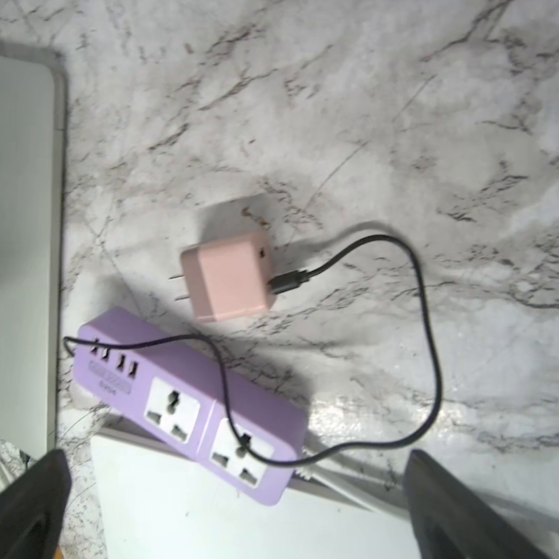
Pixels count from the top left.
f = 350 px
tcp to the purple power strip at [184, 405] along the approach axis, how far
roughly 95 mm
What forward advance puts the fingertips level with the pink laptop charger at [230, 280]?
roughly 104 mm
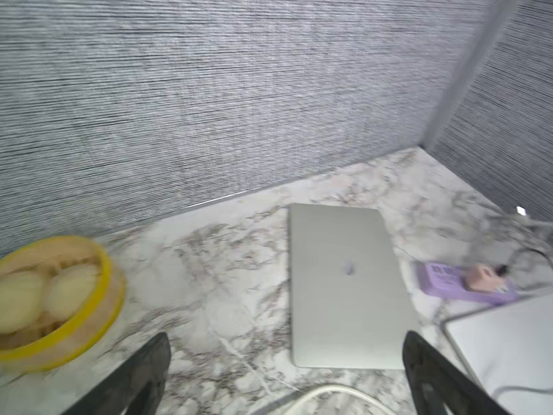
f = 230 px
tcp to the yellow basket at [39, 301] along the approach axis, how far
roughly 155 mm
